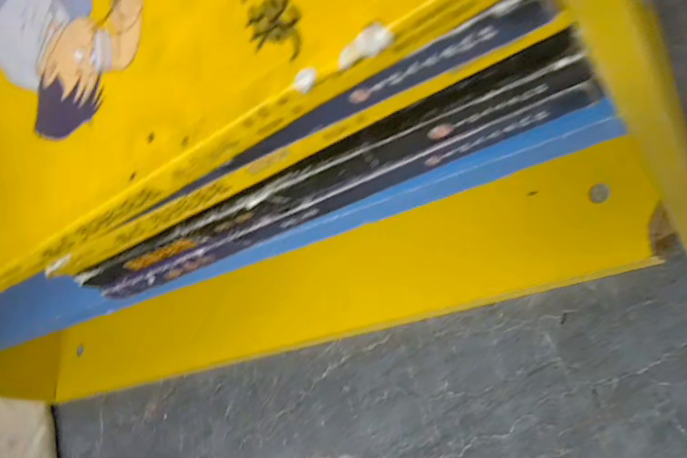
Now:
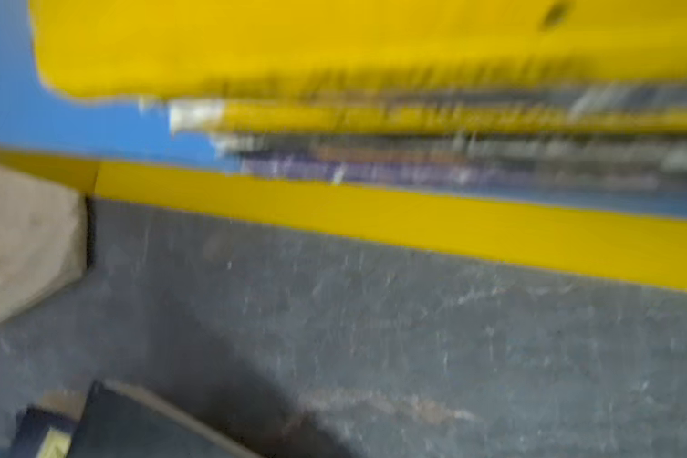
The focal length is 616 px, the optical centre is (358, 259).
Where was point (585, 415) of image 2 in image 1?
[416, 422]
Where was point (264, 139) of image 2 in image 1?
[100, 266]
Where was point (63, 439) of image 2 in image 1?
out of view
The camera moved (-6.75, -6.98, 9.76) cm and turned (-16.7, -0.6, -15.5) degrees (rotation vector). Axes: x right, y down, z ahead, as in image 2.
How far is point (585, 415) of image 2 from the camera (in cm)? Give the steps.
Same point in image 1: (416, 422)
Lens distortion: small, but non-square pixels can throw off triangulation
Depth by eye ≈ 25.3 cm
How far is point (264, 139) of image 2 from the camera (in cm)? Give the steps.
Same point in image 1: (100, 266)
Lens distortion: small, but non-square pixels can throw off triangulation
Depth by eye ≈ 13.8 cm
